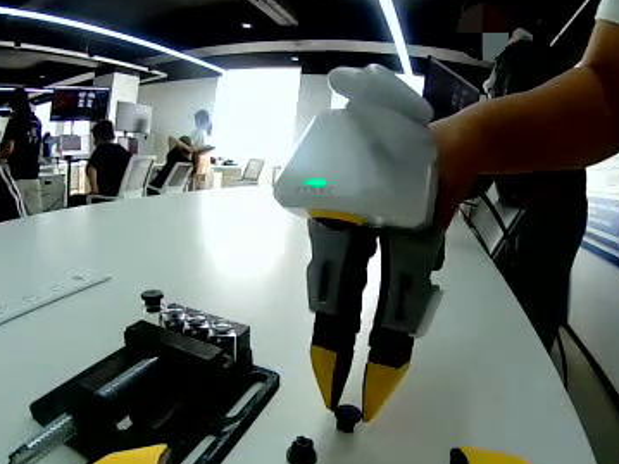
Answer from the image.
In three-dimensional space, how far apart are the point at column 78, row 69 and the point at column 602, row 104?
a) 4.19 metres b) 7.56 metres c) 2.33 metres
b)
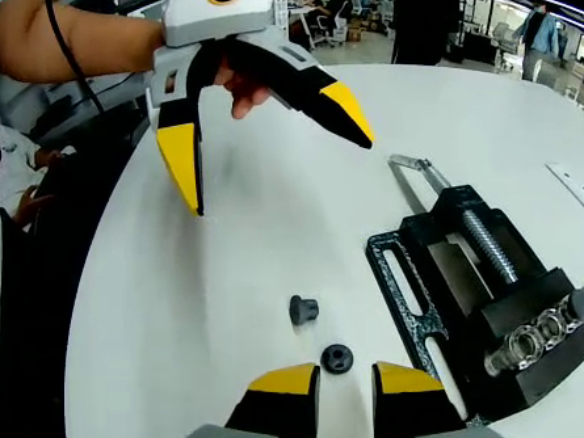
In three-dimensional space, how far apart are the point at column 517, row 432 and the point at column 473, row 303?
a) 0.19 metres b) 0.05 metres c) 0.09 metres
c)
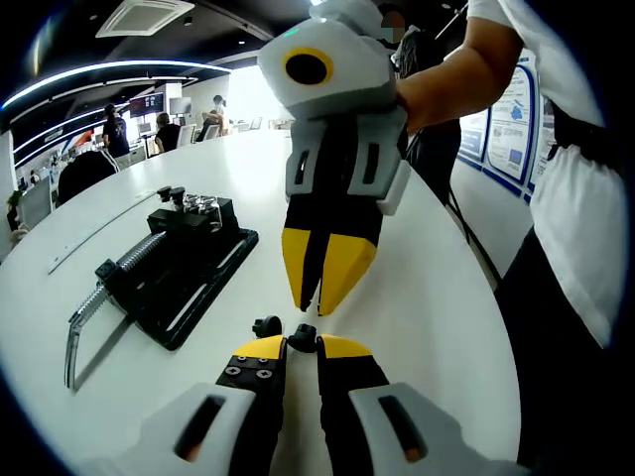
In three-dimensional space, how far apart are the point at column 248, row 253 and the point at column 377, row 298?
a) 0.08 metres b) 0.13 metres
b)
